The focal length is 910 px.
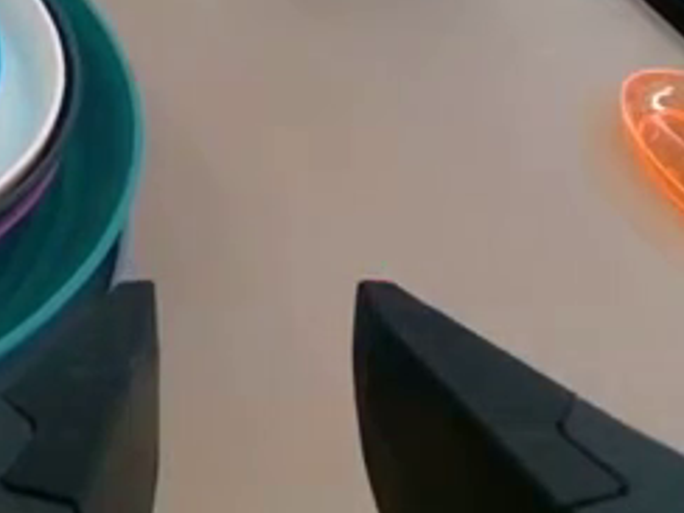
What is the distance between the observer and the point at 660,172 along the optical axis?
45.3 cm

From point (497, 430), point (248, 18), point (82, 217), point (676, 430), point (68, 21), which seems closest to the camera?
point (497, 430)

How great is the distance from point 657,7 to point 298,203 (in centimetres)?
39.8

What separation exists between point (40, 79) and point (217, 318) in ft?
0.291

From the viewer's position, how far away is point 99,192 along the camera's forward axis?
9.64 inches

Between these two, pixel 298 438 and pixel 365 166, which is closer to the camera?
pixel 298 438

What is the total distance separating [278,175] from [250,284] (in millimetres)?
59

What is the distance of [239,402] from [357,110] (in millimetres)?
171

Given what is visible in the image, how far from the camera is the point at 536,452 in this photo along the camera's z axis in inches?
2.80

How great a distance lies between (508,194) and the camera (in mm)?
393

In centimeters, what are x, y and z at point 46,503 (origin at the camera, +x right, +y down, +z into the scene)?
(-1.9, 1.6, 5.7)

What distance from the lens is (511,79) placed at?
0.471 meters

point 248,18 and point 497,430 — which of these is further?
point 248,18

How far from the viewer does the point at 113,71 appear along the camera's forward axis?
0.274m

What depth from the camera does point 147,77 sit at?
347 millimetres

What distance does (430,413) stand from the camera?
86mm

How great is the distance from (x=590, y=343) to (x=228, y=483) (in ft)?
0.523

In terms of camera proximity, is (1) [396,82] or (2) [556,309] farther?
(1) [396,82]

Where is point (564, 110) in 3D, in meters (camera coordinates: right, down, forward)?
(0.107, -0.072, 0.469)

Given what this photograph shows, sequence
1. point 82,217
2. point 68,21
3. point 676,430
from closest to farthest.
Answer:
point 82,217, point 68,21, point 676,430

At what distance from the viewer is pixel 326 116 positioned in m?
0.379

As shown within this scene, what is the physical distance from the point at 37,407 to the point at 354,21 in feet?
1.316

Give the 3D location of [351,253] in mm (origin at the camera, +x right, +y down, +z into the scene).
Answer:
(2, -1, 325)
